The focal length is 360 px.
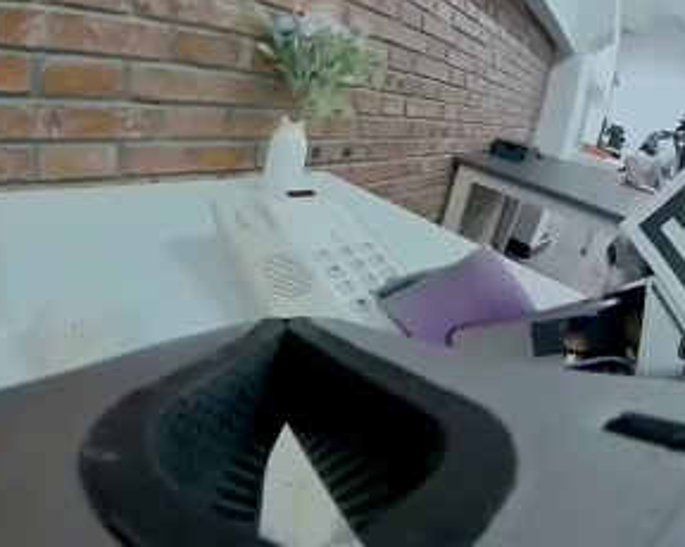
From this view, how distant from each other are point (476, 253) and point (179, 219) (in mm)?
346

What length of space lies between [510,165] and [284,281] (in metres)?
1.36

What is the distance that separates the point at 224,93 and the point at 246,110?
0.05 meters

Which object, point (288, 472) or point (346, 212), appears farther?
point (346, 212)

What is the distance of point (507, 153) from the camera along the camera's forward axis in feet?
5.07

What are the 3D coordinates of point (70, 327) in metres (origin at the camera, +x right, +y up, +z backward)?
(-0.165, -0.045, -0.195)

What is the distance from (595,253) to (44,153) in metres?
3.92

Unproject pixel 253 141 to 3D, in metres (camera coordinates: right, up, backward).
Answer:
(-0.157, 0.230, -0.595)

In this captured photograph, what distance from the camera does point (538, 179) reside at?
124.3 centimetres

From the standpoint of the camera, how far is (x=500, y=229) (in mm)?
2423

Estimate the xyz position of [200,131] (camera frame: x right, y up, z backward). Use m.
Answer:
(-0.224, 0.216, -0.507)

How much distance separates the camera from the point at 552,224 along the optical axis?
309.6cm

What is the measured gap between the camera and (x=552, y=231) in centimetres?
317.5

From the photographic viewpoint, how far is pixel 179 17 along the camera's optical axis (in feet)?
1.23

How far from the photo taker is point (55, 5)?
25.7 centimetres

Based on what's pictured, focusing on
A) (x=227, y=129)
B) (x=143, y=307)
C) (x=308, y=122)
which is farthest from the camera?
(x=308, y=122)

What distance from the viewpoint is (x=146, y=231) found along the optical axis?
0.38 metres

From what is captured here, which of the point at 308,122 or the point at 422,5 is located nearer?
the point at 308,122

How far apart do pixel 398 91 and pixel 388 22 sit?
0.19 m

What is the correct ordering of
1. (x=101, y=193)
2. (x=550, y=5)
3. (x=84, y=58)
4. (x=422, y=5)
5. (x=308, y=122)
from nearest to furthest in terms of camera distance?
(x=84, y=58), (x=101, y=193), (x=308, y=122), (x=422, y=5), (x=550, y=5)

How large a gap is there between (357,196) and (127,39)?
18.67 inches

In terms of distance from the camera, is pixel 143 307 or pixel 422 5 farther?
pixel 422 5

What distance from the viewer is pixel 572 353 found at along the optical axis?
0.20 m
